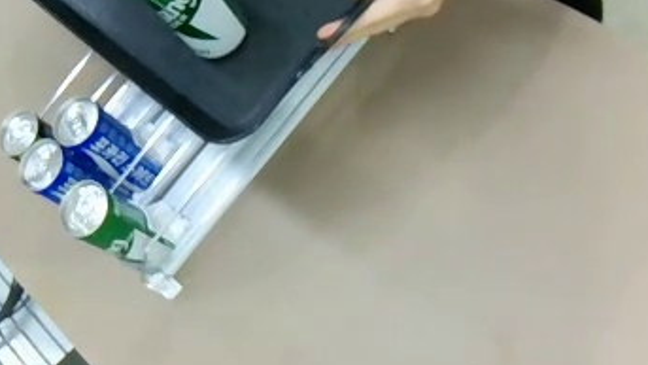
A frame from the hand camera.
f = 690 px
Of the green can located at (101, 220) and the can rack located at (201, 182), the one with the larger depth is the can rack.
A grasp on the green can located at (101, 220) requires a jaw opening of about 4.6 cm.
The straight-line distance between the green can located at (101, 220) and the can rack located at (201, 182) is 15.6 cm.
